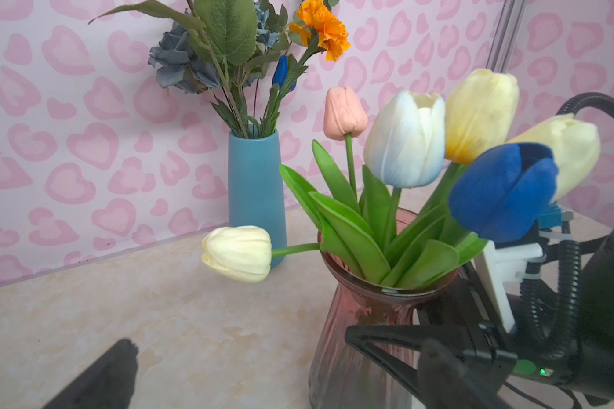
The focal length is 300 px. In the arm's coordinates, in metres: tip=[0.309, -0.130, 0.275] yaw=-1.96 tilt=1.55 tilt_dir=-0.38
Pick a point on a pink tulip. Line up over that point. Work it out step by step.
Pink tulip: pixel (344, 117)
Where the gripper would land: below the image
Error right in the image ≈ 0.057 m
Error up in the image ≈ 0.159 m
Image right, in the arm's axes = (cos(yaw), sin(yaw)) = (cos(-1.96), sin(-1.96)) = (-0.379, -0.925)
Image up, in the arm's axes = (-sin(yaw), cos(yaw)) = (0.925, -0.379)
Move = error right × image right + error up × image up = 0.057 × (-0.379, -0.925) + 0.159 × (0.925, -0.379) = (0.125, -0.113) m
Target = tip + move = (0.309, -0.130) + (0.125, -0.113) = (0.434, -0.243) m
Length of the move = √(0.125² + (-0.113)²) = 0.169 m
Lined up before moving (within 0.02 m)? 0.169 ≥ 0.02, so no
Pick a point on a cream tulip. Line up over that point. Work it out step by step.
Cream tulip: pixel (570, 135)
Where the gripper would land: below the image
Error right in the image ≈ 0.142 m
Error up in the image ≈ 0.072 m
Image right, in the arm's axes = (cos(yaw), sin(yaw)) = (cos(-1.96), sin(-1.96)) = (-0.379, -0.925)
Image up, in the arm's axes = (-sin(yaw), cos(yaw)) = (0.925, -0.379)
Move = error right × image right + error up × image up = 0.142 × (-0.379, -0.925) + 0.072 × (0.925, -0.379) = (0.013, -0.159) m
Target = tip + move = (0.309, -0.130) + (0.013, -0.159) = (0.322, -0.289) m
Length of the move = √(0.013² + (-0.159)²) = 0.160 m
Lined up before moving (within 0.02 m)? 0.160 ≥ 0.02, so no
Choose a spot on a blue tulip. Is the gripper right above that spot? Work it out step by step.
Blue tulip: pixel (500, 196)
Where the gripper would land: below the image
Error right in the image ≈ 0.108 m
Error up in the image ≈ 0.059 m
Image right, in the arm's axes = (cos(yaw), sin(yaw)) = (cos(-1.96), sin(-1.96)) = (-0.379, -0.925)
Image up, in the arm's axes = (-sin(yaw), cos(yaw)) = (0.925, -0.379)
Move = error right × image right + error up × image up = 0.108 × (-0.379, -0.925) + 0.059 × (0.925, -0.379) = (0.014, -0.122) m
Target = tip + move = (0.309, -0.130) + (0.014, -0.122) = (0.323, -0.252) m
Length of the move = √(0.014² + (-0.122)²) = 0.123 m
Lined up (within 0.02 m)? 0.123 ≥ 0.02, so no
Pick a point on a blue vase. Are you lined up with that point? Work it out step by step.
Blue vase: pixel (256, 190)
Where the gripper would land: below the image
Error right in the image ≈ -0.024 m
Error up in the image ≈ 0.316 m
Image right, in the arm's axes = (cos(yaw), sin(yaw)) = (cos(-1.96), sin(-1.96)) = (-0.379, -0.925)
Image up, in the arm's axes = (-sin(yaw), cos(yaw)) = (0.925, -0.379)
Move = error right × image right + error up × image up = -0.024 × (-0.379, -0.925) + 0.316 × (0.925, -0.379) = (0.301, -0.098) m
Target = tip + move = (0.309, -0.130) + (0.301, -0.098) = (0.610, -0.228) m
Length of the move = √(0.301² + (-0.098)²) = 0.317 m
Lined up (within 0.02 m)? 0.317 ≥ 0.02, so no
